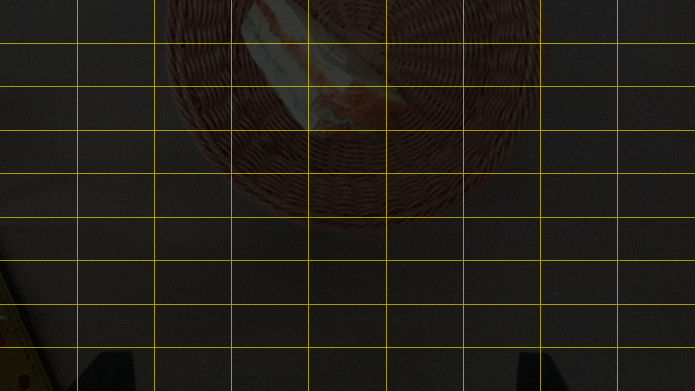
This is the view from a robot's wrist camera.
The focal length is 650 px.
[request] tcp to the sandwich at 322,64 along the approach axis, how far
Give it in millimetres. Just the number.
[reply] 295
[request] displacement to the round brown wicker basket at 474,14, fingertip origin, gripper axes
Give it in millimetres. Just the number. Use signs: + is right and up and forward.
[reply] +91, +104, +385
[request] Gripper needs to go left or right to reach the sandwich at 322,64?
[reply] left
